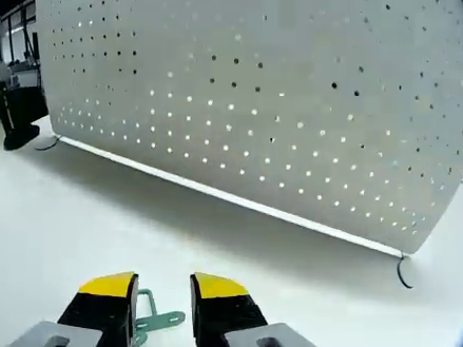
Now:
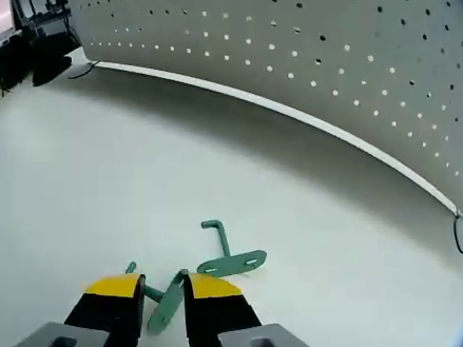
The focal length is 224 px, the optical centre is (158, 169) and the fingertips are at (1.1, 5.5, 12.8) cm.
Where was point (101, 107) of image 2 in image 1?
[62, 183]
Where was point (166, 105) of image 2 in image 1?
[116, 190]
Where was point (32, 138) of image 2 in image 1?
[1, 203]
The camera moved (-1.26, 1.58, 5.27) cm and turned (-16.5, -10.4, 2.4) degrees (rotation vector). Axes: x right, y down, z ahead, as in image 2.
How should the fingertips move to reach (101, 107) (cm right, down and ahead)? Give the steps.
In image 1: (62, 183)
Lens distortion: too large to triangulate
Estimated depth: about 28.6 cm
Right of the camera: about -7.6 cm
Down from the camera: about -8.4 cm
Offset = (right, down, depth) - fingertips = (-7.6, -8.4, 28.6) - (1.1, 5.5, 12.8) = (-8.7, -13.9, 15.8) cm
Would the fingertips close on that exact spot? no
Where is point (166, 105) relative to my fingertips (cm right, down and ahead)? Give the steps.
In image 1: (116, 190)
Lens distortion: too large to triangulate
Estimated depth: about 26.2 cm
Right of the camera: about 1.0 cm
Down from the camera: about -7.7 cm
Offset = (right, down, depth) - fingertips = (1.0, -7.7, 26.2) - (1.1, 5.5, 12.8) = (-0.1, -13.2, 13.4) cm
Would the fingertips close on that exact spot? no
